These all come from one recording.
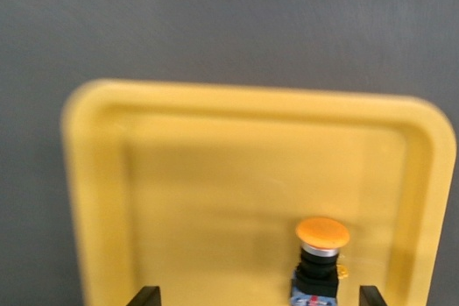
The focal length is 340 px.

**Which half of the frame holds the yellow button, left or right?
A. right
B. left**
A.

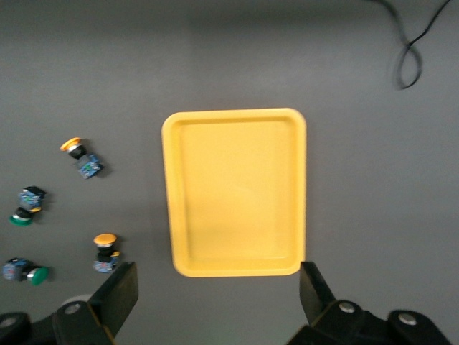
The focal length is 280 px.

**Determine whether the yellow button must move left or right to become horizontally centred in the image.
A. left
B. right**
B.

